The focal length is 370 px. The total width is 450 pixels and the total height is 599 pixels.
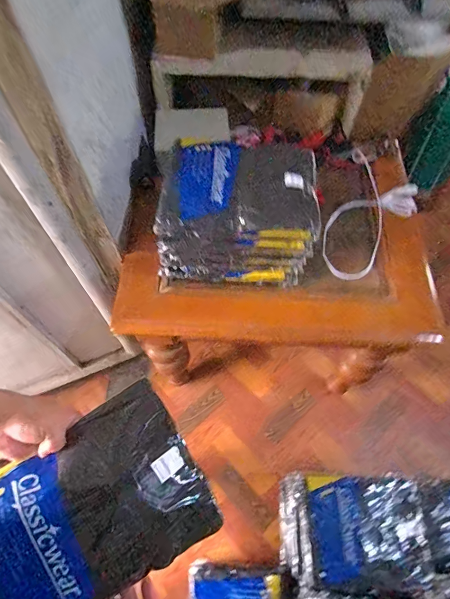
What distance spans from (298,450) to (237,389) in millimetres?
278

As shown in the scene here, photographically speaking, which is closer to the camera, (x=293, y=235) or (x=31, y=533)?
(x=31, y=533)

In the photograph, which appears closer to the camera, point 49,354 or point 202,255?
point 202,255

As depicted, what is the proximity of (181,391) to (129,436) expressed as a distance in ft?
2.810

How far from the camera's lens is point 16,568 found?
1.333 ft

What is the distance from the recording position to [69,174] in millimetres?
594

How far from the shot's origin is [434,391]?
4.465ft

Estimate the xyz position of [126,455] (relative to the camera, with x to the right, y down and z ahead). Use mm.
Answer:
(-118, 188, 447)

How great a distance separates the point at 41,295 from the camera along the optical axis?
88.2 centimetres

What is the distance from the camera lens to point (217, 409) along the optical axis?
1.283 m

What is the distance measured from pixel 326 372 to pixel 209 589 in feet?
2.297

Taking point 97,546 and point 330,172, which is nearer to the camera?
point 97,546

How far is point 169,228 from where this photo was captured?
64.3 centimetres

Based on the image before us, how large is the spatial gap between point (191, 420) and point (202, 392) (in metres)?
0.101

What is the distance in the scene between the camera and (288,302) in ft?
2.682

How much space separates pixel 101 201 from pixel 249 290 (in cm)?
34.6

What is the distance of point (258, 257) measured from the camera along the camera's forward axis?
70.8 centimetres

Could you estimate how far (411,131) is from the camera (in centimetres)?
169.1

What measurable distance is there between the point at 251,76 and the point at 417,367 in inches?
46.28

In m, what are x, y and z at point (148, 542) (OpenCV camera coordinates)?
(-0.088, 0.280, 0.428)

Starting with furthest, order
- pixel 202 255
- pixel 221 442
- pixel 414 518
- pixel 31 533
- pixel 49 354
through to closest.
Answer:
pixel 221 442 → pixel 49 354 → pixel 414 518 → pixel 202 255 → pixel 31 533

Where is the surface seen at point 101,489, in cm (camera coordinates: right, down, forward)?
(-14.2, 21.9, 42.7)

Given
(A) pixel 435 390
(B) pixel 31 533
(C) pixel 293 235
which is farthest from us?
(A) pixel 435 390
